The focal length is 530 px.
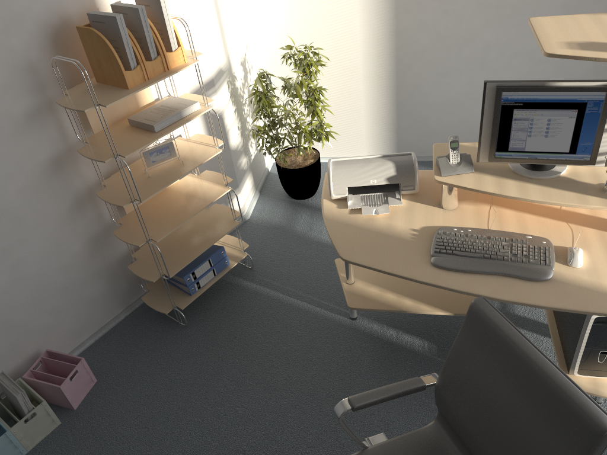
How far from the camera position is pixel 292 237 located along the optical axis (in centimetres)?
359

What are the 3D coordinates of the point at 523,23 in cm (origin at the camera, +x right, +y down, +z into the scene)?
(143, -133, 343)

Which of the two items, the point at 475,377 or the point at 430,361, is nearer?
the point at 475,377

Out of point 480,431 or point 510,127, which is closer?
point 480,431

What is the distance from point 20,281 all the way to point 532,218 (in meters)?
2.45

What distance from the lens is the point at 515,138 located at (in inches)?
87.6

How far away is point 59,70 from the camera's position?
2443 mm

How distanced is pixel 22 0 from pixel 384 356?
2.34 m

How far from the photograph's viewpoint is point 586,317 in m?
2.12

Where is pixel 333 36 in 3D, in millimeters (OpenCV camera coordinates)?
(211, -1349, 3710)

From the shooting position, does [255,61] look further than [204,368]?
Yes

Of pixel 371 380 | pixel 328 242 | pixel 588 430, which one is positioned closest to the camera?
pixel 588 430

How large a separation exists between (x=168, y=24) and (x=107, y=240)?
123cm

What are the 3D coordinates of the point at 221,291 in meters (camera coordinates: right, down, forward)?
(-0.51, 0.39, 3.25)

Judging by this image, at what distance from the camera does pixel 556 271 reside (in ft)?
6.71

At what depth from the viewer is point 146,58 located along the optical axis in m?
2.44

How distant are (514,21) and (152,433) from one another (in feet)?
10.7

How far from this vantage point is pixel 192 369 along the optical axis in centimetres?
280

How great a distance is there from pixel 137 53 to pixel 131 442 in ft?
5.92

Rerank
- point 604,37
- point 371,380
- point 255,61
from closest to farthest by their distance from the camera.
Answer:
point 604,37
point 371,380
point 255,61

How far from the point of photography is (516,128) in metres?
2.19

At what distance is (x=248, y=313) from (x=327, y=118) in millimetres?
1780

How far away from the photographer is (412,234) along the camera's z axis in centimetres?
232
